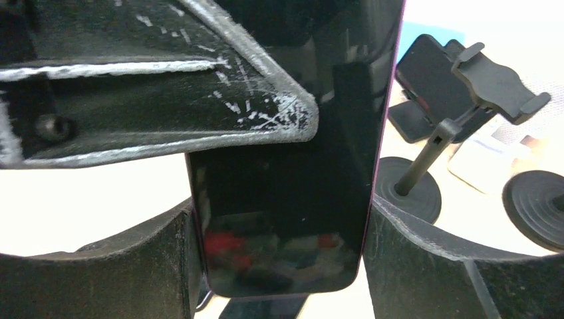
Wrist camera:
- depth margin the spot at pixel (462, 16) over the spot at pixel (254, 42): 0.478 m
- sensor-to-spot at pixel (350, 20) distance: 0.077 m
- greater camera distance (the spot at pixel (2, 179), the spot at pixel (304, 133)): the spot at pixel (2, 179)
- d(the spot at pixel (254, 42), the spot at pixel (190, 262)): 0.084 m
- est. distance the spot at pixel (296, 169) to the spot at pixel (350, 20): 0.047 m
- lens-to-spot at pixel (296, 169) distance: 0.098 m
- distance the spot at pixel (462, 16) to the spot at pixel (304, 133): 0.641 m
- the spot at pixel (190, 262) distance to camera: 0.112 m
